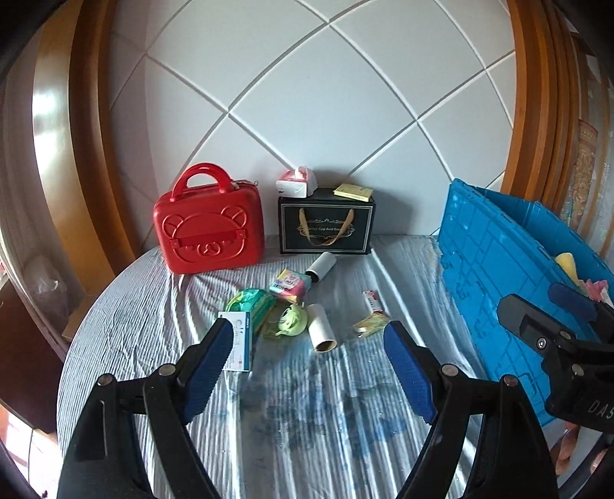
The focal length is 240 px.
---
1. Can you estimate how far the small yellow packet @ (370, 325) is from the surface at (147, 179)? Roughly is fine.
about 85cm
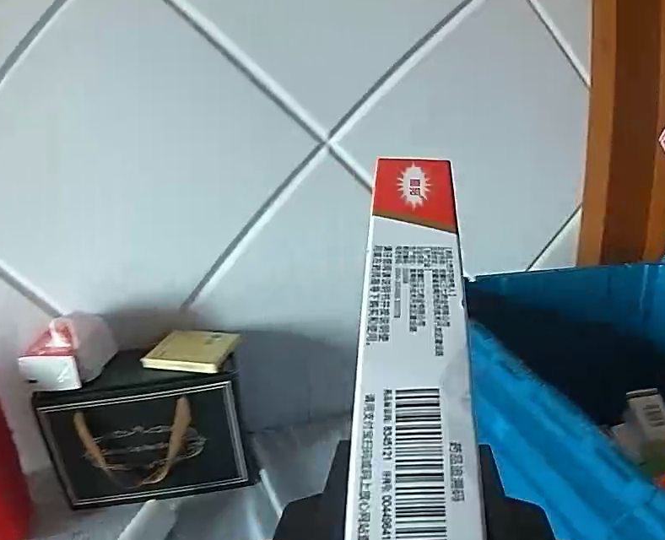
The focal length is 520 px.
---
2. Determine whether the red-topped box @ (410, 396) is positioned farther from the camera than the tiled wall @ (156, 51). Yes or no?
no
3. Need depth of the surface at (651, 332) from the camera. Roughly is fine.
about 63cm
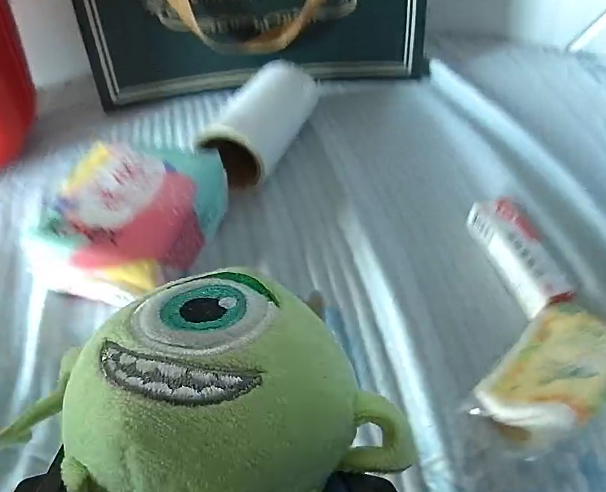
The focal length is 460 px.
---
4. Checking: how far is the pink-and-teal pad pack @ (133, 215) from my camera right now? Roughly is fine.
about 20cm
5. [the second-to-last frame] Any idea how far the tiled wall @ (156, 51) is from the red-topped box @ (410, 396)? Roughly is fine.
about 66cm
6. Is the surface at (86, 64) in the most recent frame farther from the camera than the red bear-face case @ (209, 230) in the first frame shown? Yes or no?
no
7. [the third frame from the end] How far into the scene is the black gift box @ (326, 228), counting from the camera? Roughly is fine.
about 69cm
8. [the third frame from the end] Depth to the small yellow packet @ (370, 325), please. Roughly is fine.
about 48cm
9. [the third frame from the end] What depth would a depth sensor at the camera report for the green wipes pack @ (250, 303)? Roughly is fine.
about 51cm
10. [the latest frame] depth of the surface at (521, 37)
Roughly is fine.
about 52cm
